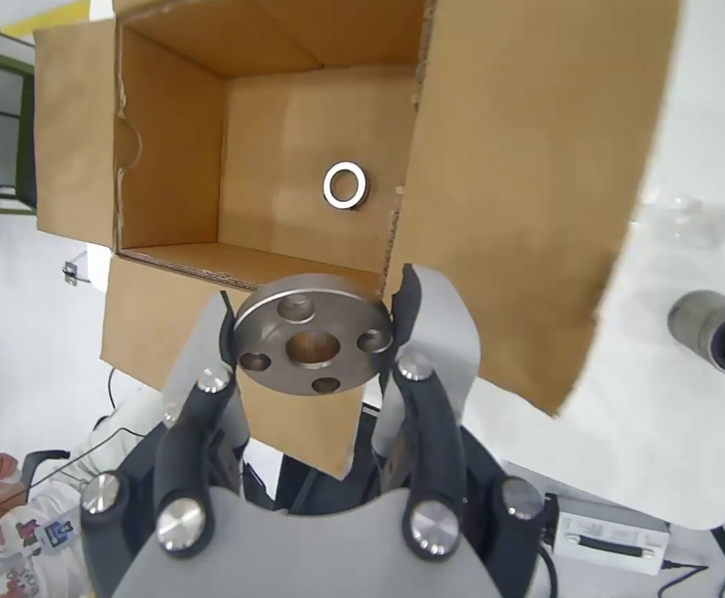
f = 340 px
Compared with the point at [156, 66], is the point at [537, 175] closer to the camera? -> Yes
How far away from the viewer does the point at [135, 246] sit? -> Approx. 13.7 in
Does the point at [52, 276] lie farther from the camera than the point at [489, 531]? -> Yes
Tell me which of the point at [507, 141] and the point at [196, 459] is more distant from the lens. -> The point at [507, 141]
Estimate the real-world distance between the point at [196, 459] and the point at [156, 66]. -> Approx. 16.9 in
